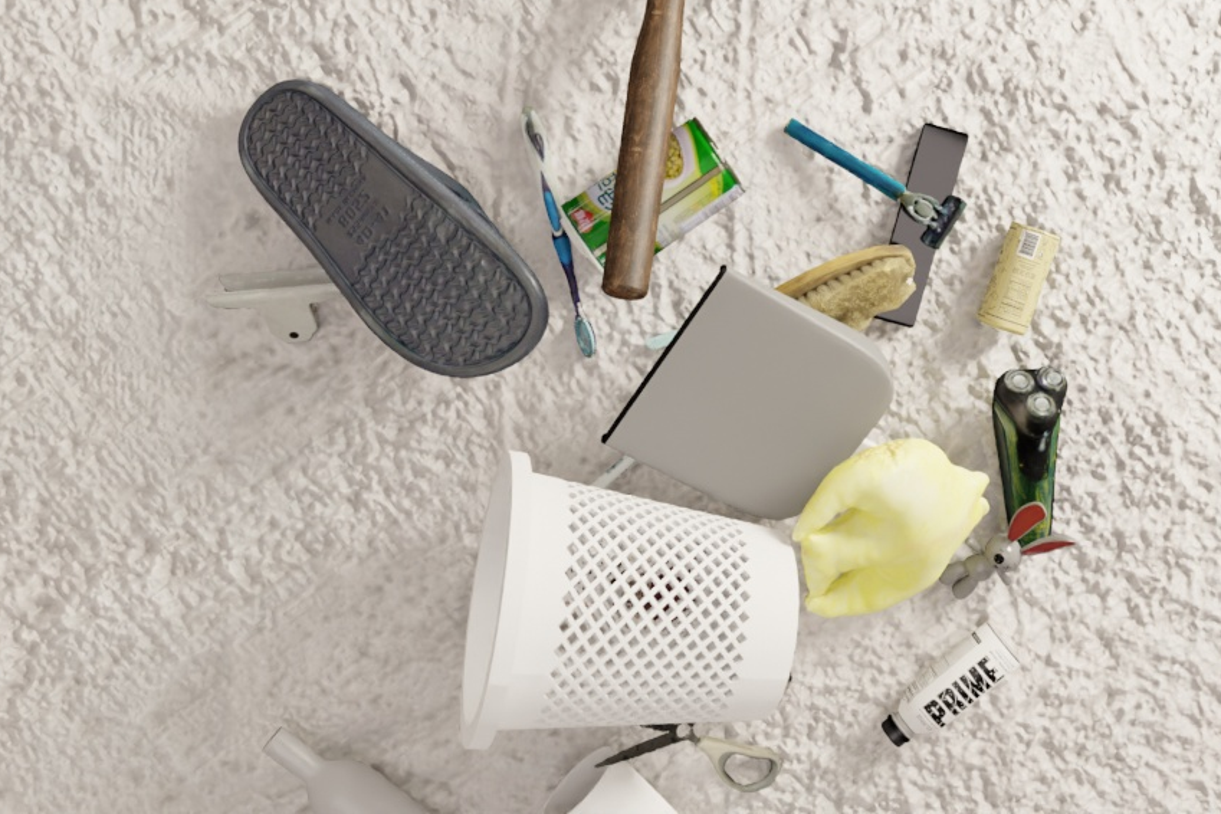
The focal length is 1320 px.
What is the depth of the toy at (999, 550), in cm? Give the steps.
Edges: (954, 597), (1074, 540)
Physical span across the view ≈ 10.0 cm
Span in pixels = √((1074 - 954)² + (597 - 540)²) = 133 px
Distance from the camera = focal length · physical span / span in pixels = 1320 · 10.0 / 133 = 99.2 cm
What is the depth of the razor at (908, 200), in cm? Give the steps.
Edges: (791, 118), (947, 235)
Physical span across the view ≈ 14.2 cm
Span in pixels = √((947 - 791)² + (235 - 118)²) = 195 px
Distance from the camera = focal length · physical span / span in pixels = 1320 · 14.2 / 195 = 96.1 cm
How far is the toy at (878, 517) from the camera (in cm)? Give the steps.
Edges: (797, 518), (982, 518)
Physical span across the view ≈ 13.5 cm
Span in pixels = 982 - 797 = 185 px
Distance from the camera = focal length · physical span / span in pixels = 1320 · 13.5 / 185 = 96.3 cm
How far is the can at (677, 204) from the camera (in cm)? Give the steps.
Edges: (576, 243), (716, 148)
Physical span across the view ≈ 12.0 cm
Span in pixels = √((716 - 576)² + (243 - 148)²) = 169 px
Distance from the camera = focal length · physical span / span in pixels = 1320 · 12.0 / 169 = 93.7 cm
